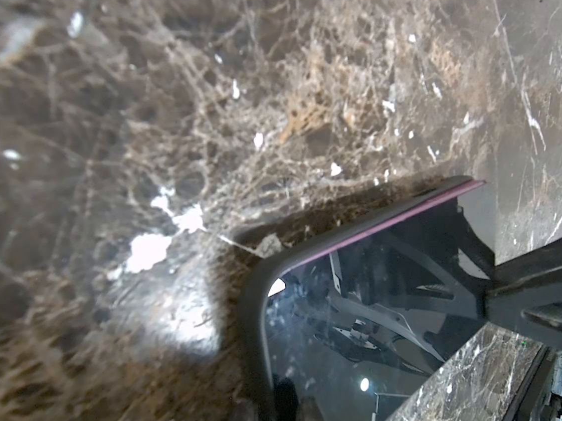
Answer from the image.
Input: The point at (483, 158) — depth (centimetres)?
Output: Approx. 20.3 cm.
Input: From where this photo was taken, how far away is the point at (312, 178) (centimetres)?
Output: Approx. 11.0 cm.
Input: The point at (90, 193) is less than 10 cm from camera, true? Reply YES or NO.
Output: YES.
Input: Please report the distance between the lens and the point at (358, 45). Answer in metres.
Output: Approx. 0.122 m.
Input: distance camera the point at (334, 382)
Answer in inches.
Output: Approx. 4.1 in.
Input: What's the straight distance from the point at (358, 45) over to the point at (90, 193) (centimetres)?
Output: Approx. 10.0 cm.
